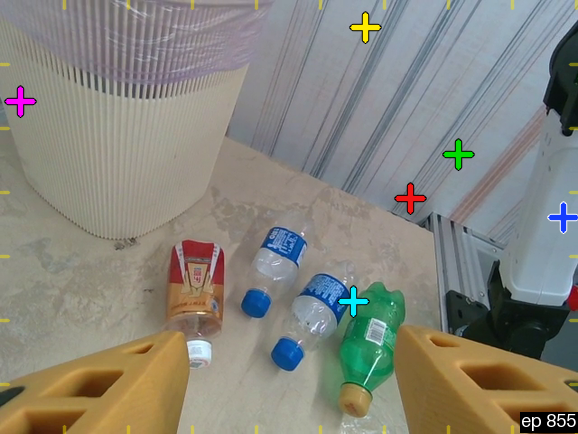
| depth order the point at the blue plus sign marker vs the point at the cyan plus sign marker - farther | The point at the cyan plus sign marker |
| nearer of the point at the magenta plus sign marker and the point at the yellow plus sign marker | The point at the magenta plus sign marker |
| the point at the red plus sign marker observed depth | 724 millimetres |
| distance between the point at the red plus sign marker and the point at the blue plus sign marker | 402 millimetres |
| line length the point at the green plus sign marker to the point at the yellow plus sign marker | 281 millimetres |
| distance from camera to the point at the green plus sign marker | 647 millimetres |
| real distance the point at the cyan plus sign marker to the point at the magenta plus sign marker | 433 millimetres |
